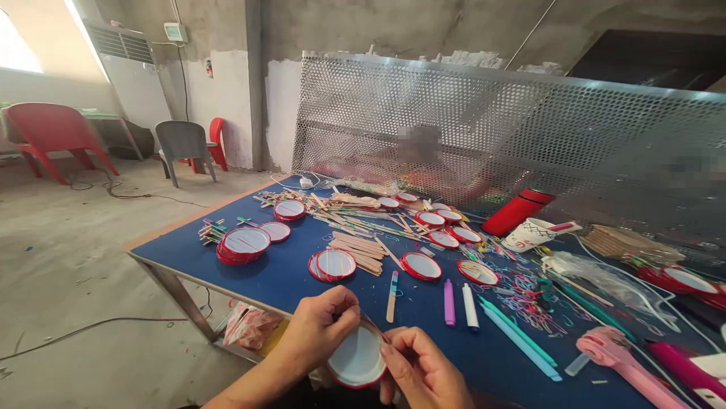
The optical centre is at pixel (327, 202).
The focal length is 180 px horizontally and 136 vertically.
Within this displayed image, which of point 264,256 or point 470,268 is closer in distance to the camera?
point 264,256

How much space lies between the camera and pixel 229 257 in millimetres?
283

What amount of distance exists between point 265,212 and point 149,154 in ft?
10.45

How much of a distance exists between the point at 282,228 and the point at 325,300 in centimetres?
22.3

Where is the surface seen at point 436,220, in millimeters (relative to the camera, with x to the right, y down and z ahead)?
(322, 69, 530)

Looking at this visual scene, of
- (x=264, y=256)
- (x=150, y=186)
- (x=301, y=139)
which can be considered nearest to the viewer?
(x=264, y=256)

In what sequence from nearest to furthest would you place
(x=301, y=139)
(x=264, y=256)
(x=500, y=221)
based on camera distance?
(x=264, y=256)
(x=500, y=221)
(x=301, y=139)

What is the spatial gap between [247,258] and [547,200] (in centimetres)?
72.8

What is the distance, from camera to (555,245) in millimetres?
725

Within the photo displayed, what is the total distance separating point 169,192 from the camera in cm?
187.8

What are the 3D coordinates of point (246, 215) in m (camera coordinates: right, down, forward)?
(-0.200, 0.041, 0.442)

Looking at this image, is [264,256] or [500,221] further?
[500,221]

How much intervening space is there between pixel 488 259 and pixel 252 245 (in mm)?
538

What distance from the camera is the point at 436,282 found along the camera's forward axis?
33.6cm

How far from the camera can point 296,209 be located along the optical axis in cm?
43.1

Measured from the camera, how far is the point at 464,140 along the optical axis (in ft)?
5.99

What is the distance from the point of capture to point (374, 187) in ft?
2.17

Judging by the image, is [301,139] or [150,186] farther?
[150,186]

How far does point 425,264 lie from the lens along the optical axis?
35.5 cm

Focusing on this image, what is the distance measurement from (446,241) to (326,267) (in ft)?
1.15

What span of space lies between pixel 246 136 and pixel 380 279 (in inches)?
103.63

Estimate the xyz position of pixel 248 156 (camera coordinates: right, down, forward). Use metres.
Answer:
(-1.109, -0.846, 2.511)

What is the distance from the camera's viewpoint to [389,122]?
9.242 ft
